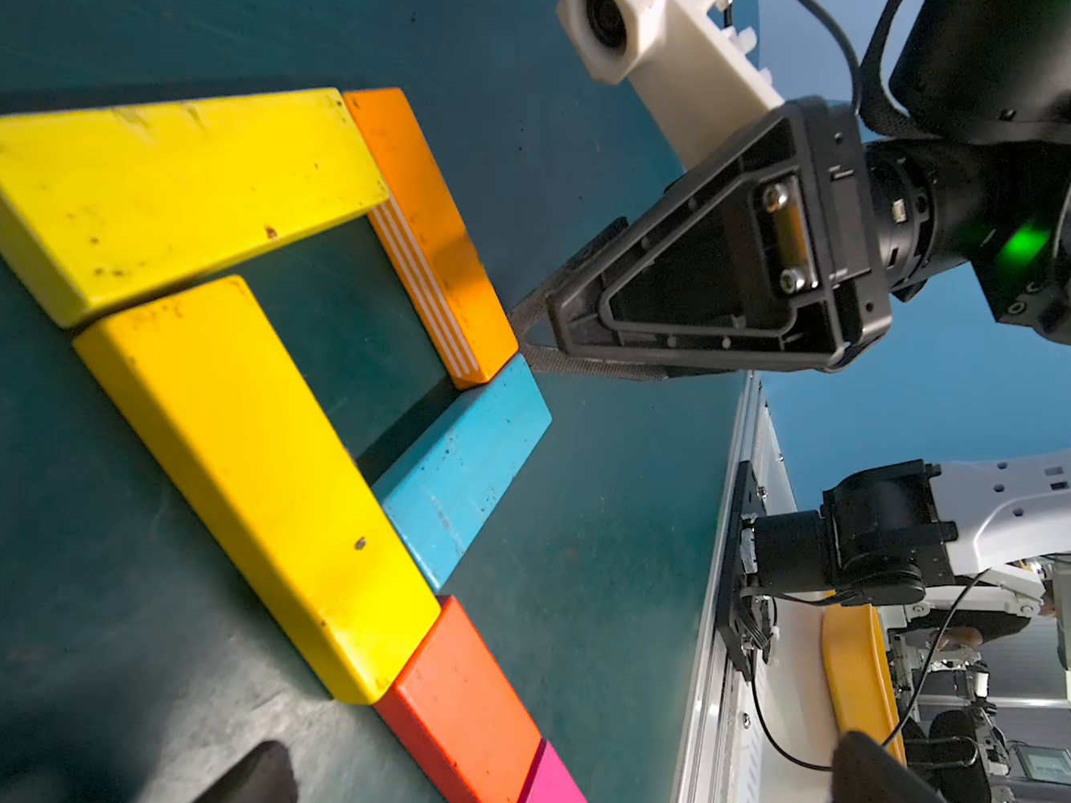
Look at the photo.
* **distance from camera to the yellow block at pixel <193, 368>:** 10.3 cm
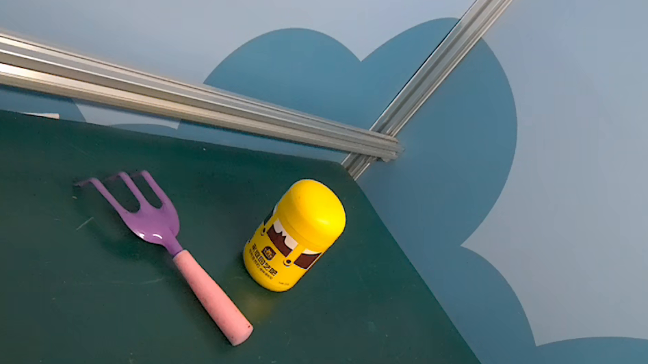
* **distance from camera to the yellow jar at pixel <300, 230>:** 46.0 cm
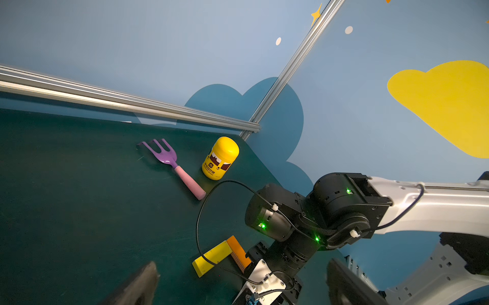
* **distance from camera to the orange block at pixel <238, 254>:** 36.9 cm
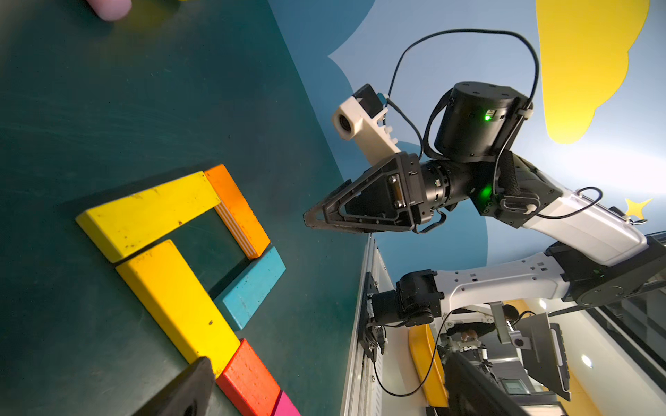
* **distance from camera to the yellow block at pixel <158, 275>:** 14.0 cm
